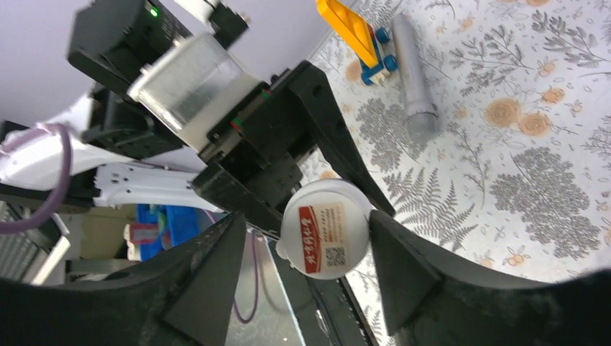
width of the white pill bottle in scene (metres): 0.041
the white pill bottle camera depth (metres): 0.146
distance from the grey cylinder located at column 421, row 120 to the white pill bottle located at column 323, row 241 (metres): 0.348
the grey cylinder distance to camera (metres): 0.439
